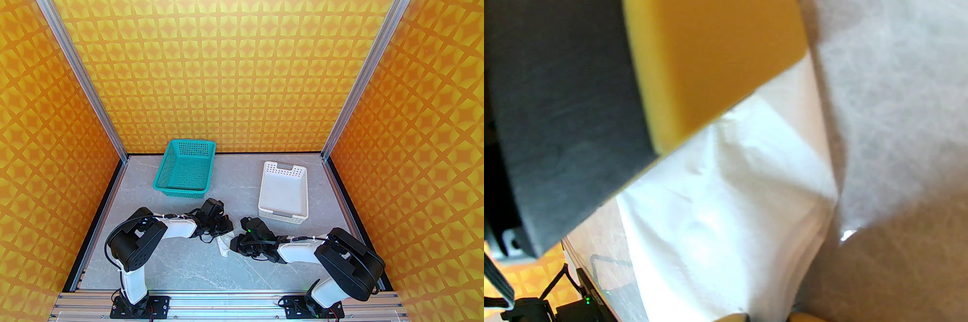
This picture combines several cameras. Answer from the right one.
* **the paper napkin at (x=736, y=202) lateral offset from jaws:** Left by 0.3 inches
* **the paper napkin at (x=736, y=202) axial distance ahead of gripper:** 0.5 inches
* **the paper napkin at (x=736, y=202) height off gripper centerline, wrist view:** Up by 1.4 inches
